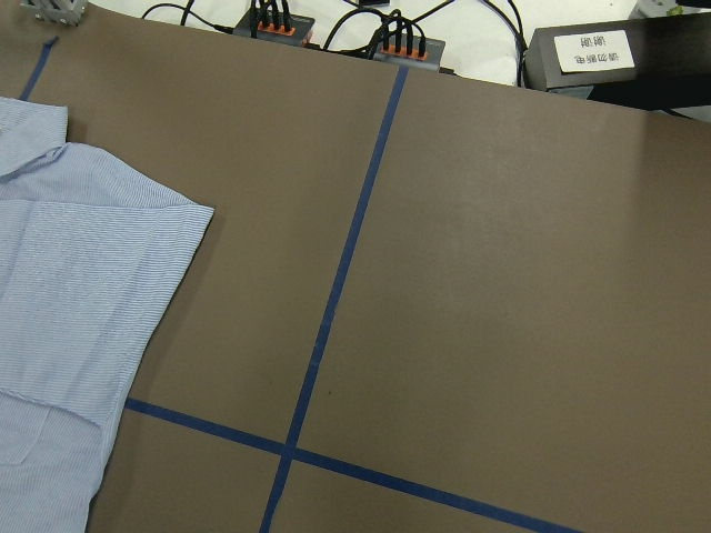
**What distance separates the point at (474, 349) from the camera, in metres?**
0.457 metres

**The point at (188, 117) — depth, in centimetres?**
54.5 centimetres

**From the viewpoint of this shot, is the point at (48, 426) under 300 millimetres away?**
nope

